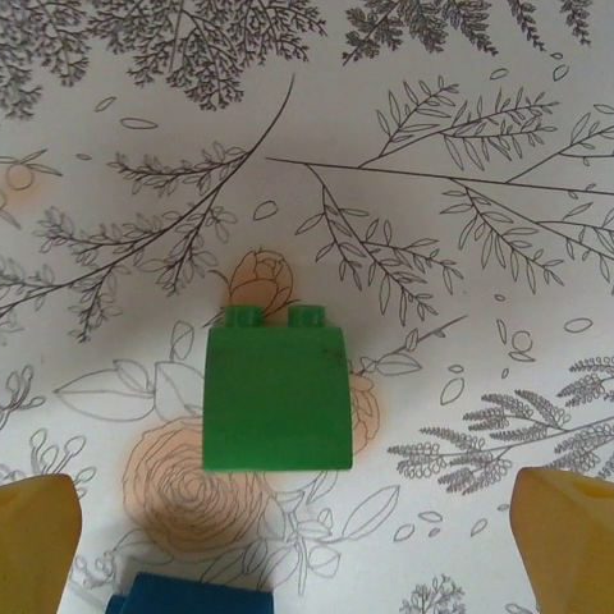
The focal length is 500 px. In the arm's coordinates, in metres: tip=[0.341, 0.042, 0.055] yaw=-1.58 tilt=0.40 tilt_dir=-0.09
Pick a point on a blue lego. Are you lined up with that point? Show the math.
Blue lego: pixel (154, 594)
Going straight down, the gripper lands at: (293, 472)
Gap right in the image ≈ -0.037 m
Gap up in the image ≈ -0.039 m
Image right, in the arm's axes = (cos(yaw), sin(yaw)) = (cos(-1.58), sin(-1.58)) = (-0.009, -1.000)
Image up, in the arm's axes = (-sin(yaw), cos(yaw)) = (1.000, -0.009)
Move = gap right · image right + gap up · image up = -0.037 · (-0.009, -1.000) + (-0.039) · (1.000, -0.009) = (-0.039, 0.037) m
New position = tip + move = (0.341, 0.042) + (-0.039, 0.037) = (0.302, 0.079) m
Distance to move = √((-0.039)² + 0.037²) = 0.054 m
Lined up (within 0.02 m)? 0.054 ≥ 0.02, so no
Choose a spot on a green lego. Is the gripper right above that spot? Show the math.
Green lego: pixel (276, 380)
Going straight down, the gripper lands at: (293, 472)
Gap right in the image ≈ -0.003 m
Gap up in the image ≈ 0.019 m
Image right, in the arm's axes = (cos(yaw), sin(yaw)) = (cos(-1.58), sin(-1.58)) = (-0.009, -1.000)
Image up, in the arm's axes = (-sin(yaw), cos(yaw)) = (1.000, -0.009)
Move = gap right · image right + gap up · image up = -0.003 · (-0.009, -1.000) + 0.019 · (1.000, -0.009) = (0.019, 0.003) m
New position = tip + move = (0.341, 0.042) + (0.019, 0.003) = (0.360, 0.045) m
Distance to move = √(0.019² + 0.003²) = 0.019 m
Lined up (within 0.02 m)? 0.019 < 0.02, so yes
